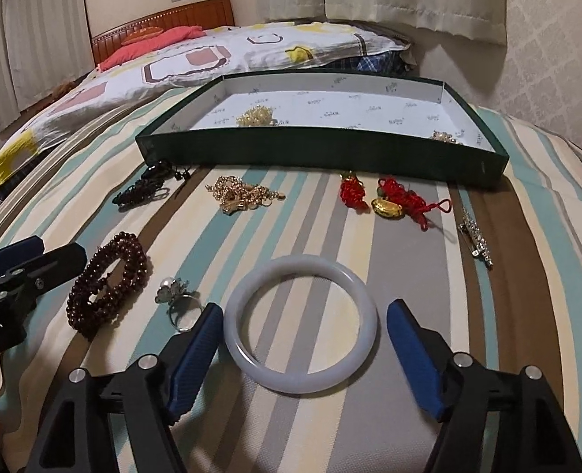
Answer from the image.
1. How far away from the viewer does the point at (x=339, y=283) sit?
Its depth is about 13.2 cm.
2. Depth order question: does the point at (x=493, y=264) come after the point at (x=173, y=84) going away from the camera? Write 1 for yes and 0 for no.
0
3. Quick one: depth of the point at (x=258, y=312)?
I'd estimate 12.7 cm.
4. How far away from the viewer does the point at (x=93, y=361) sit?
Depth: 10.7 cm.
